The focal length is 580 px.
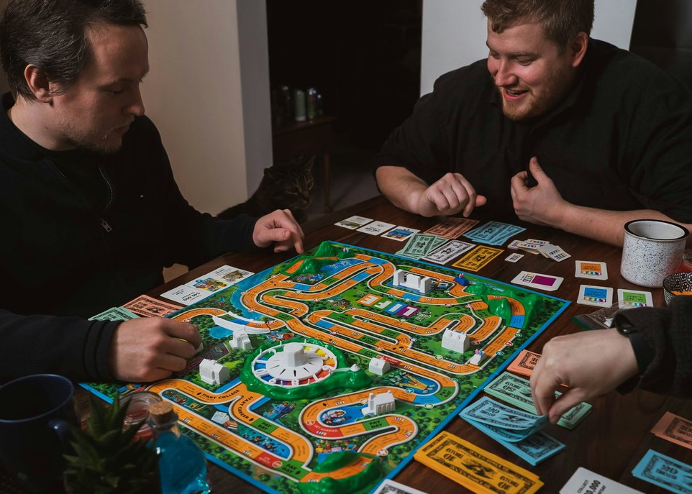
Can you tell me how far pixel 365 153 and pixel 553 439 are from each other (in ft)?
17.3

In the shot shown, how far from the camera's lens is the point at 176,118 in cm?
375

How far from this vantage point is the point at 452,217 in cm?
180

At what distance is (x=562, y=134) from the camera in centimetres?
174

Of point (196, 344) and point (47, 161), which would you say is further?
point (47, 161)

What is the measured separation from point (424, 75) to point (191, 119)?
151 centimetres

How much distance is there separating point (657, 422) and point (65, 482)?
0.82 metres

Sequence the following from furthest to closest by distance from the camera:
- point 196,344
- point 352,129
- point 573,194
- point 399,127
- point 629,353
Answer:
point 352,129, point 399,127, point 573,194, point 196,344, point 629,353

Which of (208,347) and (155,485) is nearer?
(155,485)

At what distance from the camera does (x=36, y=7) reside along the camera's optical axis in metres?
1.28

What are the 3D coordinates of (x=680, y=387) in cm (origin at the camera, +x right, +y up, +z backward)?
(46, -20, -81)

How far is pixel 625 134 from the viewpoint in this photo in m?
1.66

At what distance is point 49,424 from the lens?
705 millimetres

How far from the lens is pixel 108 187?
1.54 meters

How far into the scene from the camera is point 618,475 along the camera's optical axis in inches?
31.1

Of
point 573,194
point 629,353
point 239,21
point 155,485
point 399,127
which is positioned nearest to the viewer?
point 155,485

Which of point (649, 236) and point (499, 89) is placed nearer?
point (649, 236)

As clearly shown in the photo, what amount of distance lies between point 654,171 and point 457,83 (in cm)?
67

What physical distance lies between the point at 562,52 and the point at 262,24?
2156 millimetres

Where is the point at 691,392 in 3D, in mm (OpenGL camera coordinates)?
(485, -204, -819)

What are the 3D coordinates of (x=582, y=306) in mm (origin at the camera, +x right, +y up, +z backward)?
(504, -127, -1246)

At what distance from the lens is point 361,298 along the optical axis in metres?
1.28

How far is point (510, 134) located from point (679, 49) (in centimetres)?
110
